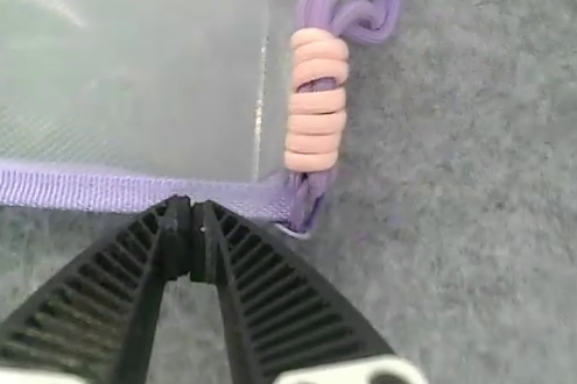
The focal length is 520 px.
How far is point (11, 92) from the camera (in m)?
0.167
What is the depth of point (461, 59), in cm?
23.2
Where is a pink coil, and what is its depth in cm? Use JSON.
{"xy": [317, 93], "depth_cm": 16.5}
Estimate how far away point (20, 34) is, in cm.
17.3
